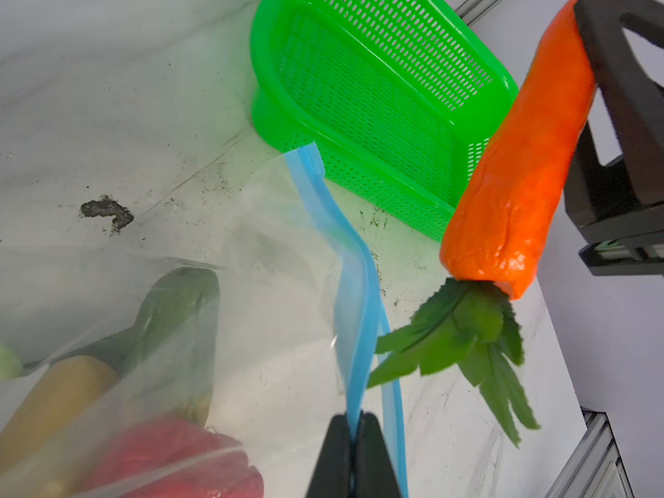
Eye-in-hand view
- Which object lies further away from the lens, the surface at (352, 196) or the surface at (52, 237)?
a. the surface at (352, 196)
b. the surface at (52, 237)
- a
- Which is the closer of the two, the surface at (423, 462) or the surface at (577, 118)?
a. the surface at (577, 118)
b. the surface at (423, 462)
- a
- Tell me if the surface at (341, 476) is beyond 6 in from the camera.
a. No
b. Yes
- a
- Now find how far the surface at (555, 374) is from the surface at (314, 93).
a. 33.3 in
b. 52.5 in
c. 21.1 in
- c
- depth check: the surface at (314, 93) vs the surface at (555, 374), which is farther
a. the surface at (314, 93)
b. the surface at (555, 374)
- b
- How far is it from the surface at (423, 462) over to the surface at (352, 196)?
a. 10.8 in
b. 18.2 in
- a
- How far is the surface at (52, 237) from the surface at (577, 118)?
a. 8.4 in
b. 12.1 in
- b
